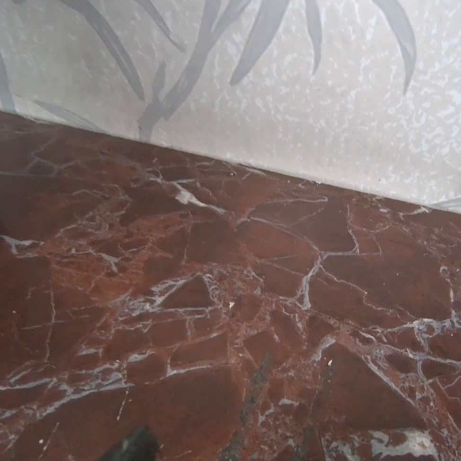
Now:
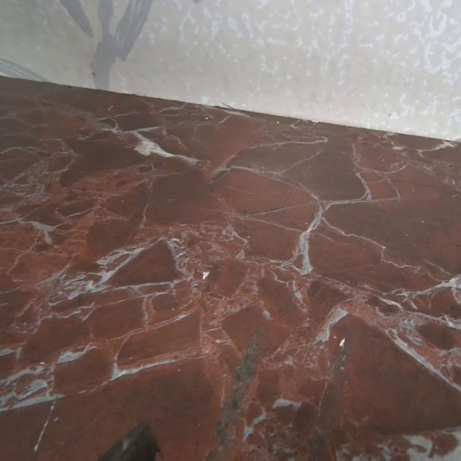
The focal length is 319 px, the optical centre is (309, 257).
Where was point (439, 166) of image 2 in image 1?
[415, 229]
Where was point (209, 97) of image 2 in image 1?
[232, 153]
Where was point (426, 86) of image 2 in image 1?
[409, 161]
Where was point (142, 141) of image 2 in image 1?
[181, 191]
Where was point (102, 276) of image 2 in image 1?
[156, 299]
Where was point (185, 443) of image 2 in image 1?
[218, 423]
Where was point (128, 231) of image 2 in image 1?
[173, 266]
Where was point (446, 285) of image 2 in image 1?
[410, 326]
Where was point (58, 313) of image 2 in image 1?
[126, 325]
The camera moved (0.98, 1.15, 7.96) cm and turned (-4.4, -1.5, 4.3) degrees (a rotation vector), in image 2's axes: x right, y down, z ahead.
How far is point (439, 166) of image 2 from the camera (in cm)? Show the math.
Same point in image 1: (415, 229)
Lens distortion: small, but non-square pixels can throw off triangulation
Depth ≈ 35.2 cm
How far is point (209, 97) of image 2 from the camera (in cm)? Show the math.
Same point in image 1: (232, 153)
Lens distortion: small, but non-square pixels can throw off triangulation
Depth ≈ 41.3 cm
